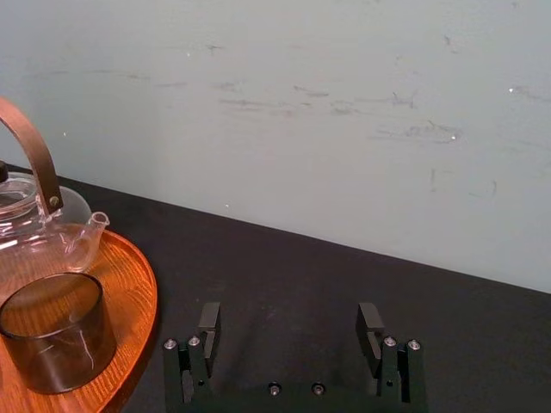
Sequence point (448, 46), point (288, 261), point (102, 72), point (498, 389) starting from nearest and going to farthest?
point (498, 389), point (448, 46), point (288, 261), point (102, 72)

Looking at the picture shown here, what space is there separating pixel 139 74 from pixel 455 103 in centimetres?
38.7

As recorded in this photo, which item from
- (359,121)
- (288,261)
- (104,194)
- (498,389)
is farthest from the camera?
(104,194)

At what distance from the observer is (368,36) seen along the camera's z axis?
0.335 meters

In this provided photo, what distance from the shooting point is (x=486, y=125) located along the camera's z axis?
0.333 metres

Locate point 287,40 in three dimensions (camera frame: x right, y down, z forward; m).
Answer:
(0.010, -0.186, 0.364)

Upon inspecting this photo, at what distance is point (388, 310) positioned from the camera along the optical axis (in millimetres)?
337

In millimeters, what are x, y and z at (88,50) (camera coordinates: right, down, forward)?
(-262, -223, 464)

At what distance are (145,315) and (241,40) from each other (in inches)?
12.14

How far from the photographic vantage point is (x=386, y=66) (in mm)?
342

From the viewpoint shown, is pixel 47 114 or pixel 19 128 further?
pixel 47 114

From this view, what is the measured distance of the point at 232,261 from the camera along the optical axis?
396mm

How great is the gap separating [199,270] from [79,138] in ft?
1.093

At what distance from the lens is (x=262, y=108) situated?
1.335ft

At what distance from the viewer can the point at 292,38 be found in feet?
1.185

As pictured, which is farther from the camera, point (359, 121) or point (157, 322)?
point (359, 121)

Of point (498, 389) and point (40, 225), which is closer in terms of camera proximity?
point (498, 389)

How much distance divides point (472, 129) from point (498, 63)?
6.2 centimetres

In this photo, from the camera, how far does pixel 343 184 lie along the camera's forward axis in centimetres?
41.1

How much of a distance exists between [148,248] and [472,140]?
0.380m

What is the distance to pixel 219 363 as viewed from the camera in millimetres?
274

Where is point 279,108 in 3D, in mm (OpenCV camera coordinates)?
(2, -121, 399)

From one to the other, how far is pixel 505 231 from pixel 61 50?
24.62 inches
